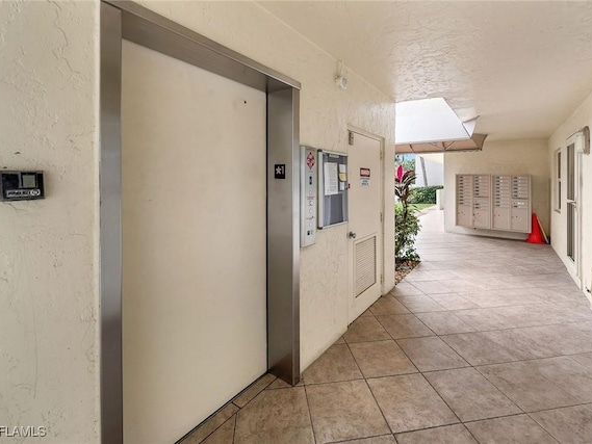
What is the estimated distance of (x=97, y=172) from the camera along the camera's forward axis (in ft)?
3.94

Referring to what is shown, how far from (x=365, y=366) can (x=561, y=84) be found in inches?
139

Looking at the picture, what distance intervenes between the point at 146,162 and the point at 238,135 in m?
0.65

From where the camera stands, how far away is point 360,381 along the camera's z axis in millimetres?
2311

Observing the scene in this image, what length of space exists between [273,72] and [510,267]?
17.5ft

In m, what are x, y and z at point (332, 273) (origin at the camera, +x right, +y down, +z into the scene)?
(0.31, 0.44, 2.74)

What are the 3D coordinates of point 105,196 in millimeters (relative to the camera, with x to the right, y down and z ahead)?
(-696, -95, 1215)

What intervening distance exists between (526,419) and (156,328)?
2174mm

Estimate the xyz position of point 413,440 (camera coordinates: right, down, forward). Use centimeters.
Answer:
(65, 120, 176)

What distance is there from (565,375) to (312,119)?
8.62 ft

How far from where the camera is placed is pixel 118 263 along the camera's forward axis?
1260 millimetres

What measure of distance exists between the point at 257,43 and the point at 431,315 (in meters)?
3.08

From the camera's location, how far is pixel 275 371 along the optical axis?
7.83 ft

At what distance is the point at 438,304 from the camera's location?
3789 mm

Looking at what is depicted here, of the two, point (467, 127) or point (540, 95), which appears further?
point (467, 127)

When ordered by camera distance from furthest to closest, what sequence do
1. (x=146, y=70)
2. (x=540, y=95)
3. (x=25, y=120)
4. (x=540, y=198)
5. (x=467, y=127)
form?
1. (x=540, y=198)
2. (x=467, y=127)
3. (x=540, y=95)
4. (x=146, y=70)
5. (x=25, y=120)

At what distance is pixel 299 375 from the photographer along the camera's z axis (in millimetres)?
2325

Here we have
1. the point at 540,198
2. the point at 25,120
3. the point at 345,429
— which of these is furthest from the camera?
the point at 540,198

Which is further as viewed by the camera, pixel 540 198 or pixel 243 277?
pixel 540 198

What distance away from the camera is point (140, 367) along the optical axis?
1.61 m

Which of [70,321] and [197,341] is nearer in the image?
[70,321]

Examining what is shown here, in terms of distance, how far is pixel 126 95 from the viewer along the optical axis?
1493 millimetres

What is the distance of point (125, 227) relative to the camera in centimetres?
152
